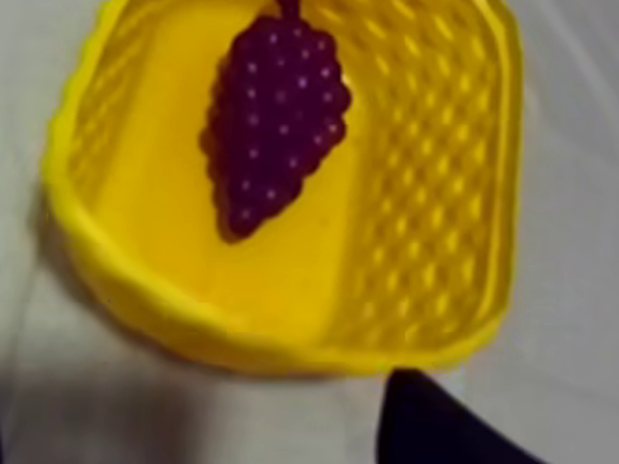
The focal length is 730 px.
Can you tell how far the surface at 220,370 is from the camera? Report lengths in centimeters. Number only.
32.4
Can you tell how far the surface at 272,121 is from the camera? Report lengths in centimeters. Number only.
32.2
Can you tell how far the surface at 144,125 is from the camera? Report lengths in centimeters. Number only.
34.7
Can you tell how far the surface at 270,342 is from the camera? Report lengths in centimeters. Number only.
22.1
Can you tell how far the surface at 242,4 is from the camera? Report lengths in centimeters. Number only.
38.0
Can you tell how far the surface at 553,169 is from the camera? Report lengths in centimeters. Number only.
45.3
